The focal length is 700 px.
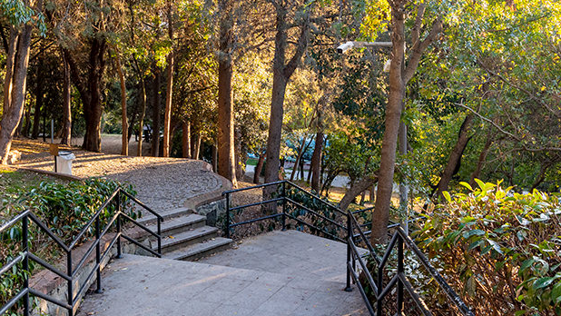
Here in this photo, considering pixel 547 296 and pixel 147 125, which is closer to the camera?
pixel 547 296

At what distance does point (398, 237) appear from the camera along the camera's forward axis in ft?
17.0

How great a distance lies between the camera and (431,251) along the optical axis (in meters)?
4.89

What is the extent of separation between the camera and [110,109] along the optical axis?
31.0 metres

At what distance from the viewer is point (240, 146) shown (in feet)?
87.8

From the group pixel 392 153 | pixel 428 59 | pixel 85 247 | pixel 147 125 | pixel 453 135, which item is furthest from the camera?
pixel 147 125

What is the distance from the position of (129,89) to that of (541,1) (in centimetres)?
1922

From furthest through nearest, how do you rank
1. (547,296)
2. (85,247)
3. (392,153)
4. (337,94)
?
(337,94)
(392,153)
(85,247)
(547,296)

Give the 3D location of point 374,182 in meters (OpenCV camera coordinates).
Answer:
(3.27, 0.89, 24.81)

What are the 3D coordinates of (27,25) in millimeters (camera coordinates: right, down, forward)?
(-5891, -3081, 16005)

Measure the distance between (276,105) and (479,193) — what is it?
13.5 meters

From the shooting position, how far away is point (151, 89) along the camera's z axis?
2802 cm

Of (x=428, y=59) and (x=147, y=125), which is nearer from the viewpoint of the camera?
(x=428, y=59)

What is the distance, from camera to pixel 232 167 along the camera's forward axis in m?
19.4

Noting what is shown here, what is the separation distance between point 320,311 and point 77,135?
116 ft

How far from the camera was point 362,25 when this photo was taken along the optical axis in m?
13.9

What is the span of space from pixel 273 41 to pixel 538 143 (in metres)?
6.87

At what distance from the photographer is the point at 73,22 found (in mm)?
18032

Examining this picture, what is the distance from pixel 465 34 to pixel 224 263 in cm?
544

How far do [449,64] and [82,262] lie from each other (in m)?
10.1

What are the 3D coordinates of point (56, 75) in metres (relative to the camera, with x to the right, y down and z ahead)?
(-10.06, -3.70, 30.91)

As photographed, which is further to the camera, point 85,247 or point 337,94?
point 337,94

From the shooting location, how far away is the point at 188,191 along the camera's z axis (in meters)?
15.6
